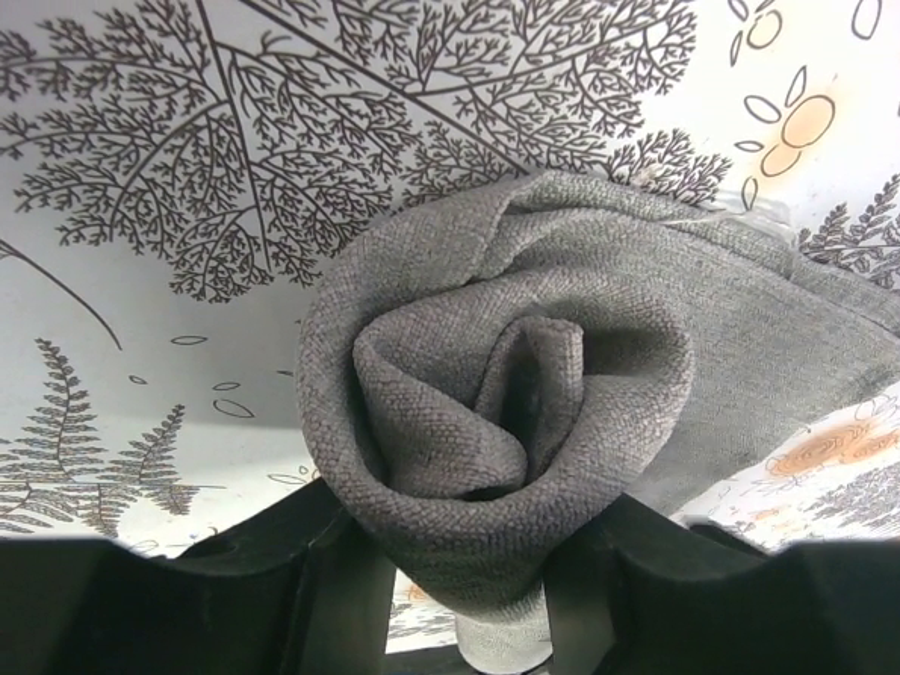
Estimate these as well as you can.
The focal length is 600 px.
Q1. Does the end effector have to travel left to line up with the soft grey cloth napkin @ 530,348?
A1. No

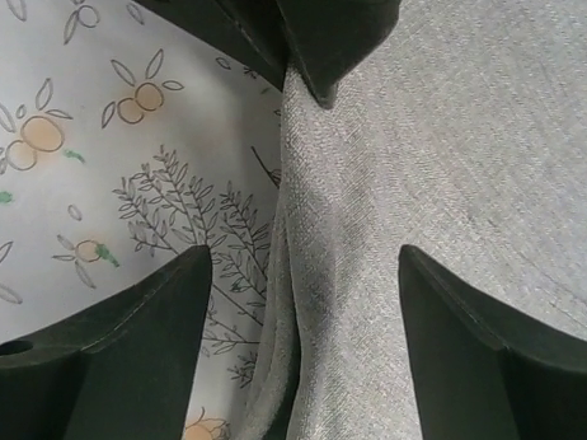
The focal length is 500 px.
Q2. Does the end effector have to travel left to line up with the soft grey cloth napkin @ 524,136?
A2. No

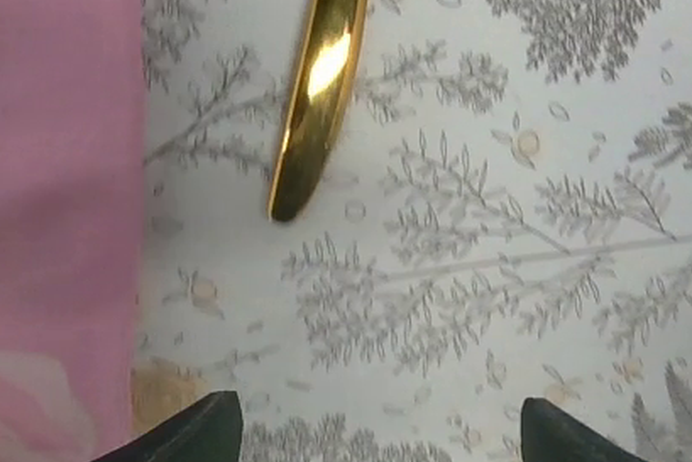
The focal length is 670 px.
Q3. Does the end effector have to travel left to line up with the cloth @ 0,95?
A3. Yes

